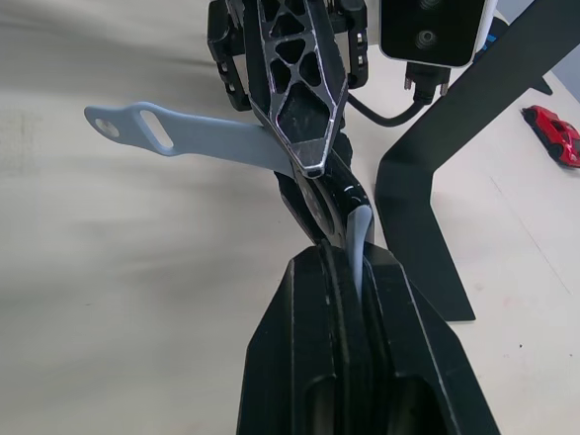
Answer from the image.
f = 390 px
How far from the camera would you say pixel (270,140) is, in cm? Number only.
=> 10.5
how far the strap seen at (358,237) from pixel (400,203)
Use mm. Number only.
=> 211
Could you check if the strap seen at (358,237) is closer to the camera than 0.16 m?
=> yes
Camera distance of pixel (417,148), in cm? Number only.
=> 27.1
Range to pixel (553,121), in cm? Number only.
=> 48.0
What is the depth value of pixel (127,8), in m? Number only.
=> 0.273
